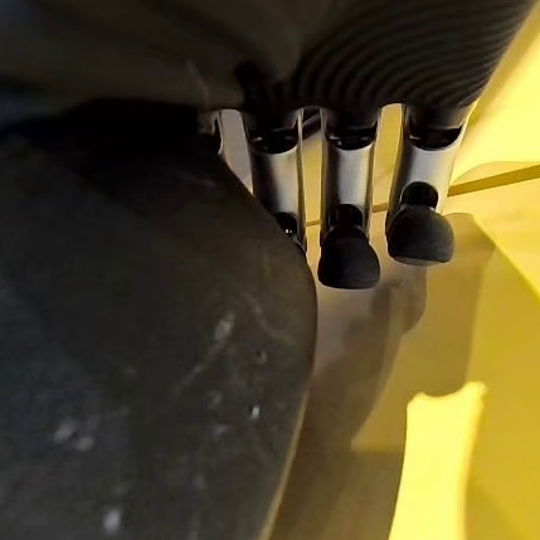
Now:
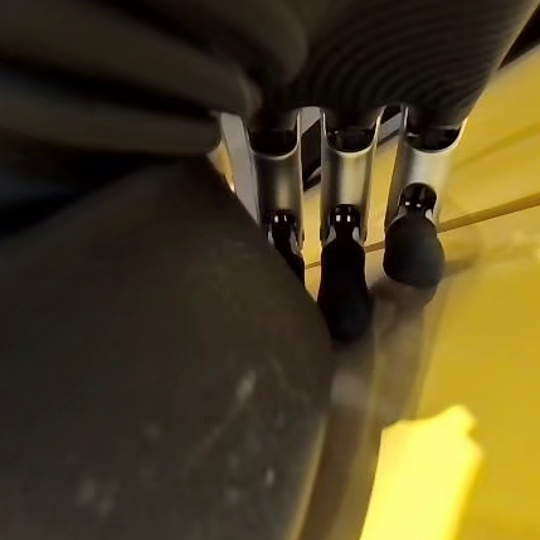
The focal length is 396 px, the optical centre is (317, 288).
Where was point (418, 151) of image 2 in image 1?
on the gripper
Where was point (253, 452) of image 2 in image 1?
on the gripper
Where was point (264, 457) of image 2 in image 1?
on the gripper
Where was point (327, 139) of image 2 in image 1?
on the gripper
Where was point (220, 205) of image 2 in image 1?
on the gripper
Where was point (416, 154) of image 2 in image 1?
on the gripper
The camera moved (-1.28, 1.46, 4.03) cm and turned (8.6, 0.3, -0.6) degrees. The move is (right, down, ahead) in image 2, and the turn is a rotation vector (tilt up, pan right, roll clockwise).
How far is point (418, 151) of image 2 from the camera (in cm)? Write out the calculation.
Same point in image 1: it moves with the camera, so can't triangulate
Depth ≈ 11.1 cm
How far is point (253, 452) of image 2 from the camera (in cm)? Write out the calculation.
Same point in image 1: it moves with the camera, so can't triangulate
Depth ≈ 6.0 cm
